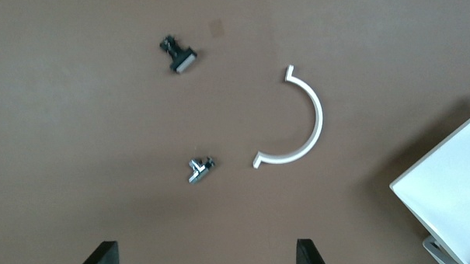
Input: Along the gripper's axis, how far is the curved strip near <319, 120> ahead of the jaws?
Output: 15.0 in
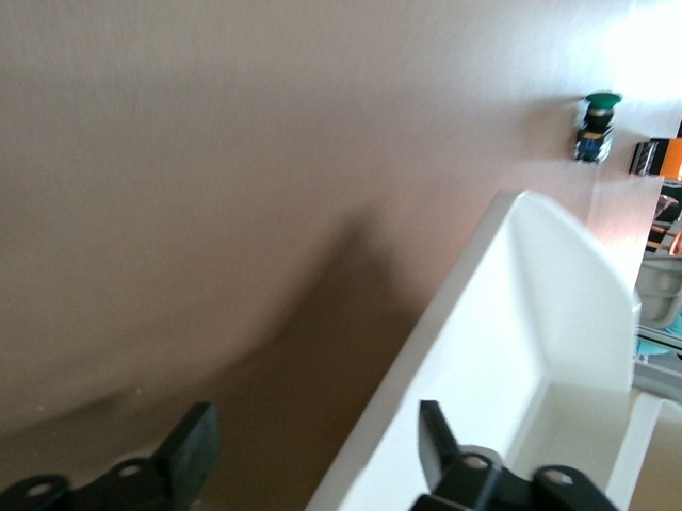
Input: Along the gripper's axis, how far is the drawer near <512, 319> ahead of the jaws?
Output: 4.0 in
